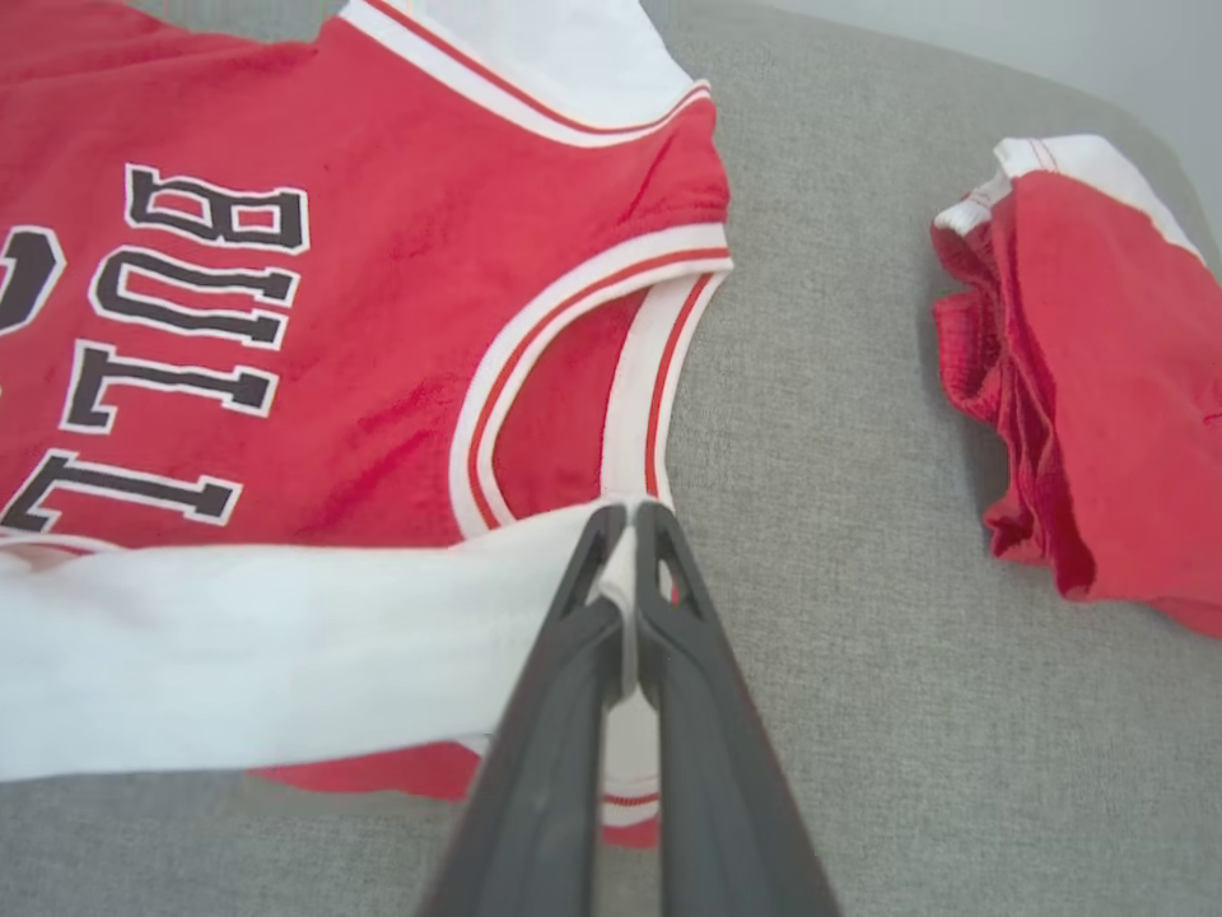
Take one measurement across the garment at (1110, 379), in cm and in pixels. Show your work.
Real size ~ 17.6 cm
Edge pixels: (1035, 140), (1188, 626)
Size in pixels = sqrt((1188 - 1035)**2 + (626 - 140)**2) = 510 px
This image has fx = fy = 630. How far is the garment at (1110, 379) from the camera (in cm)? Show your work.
Distance from the camera = focal length * real size / size in pixels = 630 * 17.6 / 510 = 21.7 cm
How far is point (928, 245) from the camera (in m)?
0.269
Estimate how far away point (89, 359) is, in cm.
18.2
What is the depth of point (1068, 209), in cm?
20.5
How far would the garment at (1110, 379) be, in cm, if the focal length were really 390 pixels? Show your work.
Distance from the camera = focal length * real size / size in pixels = 390 * 17.6 / 510 = 13.5 cm
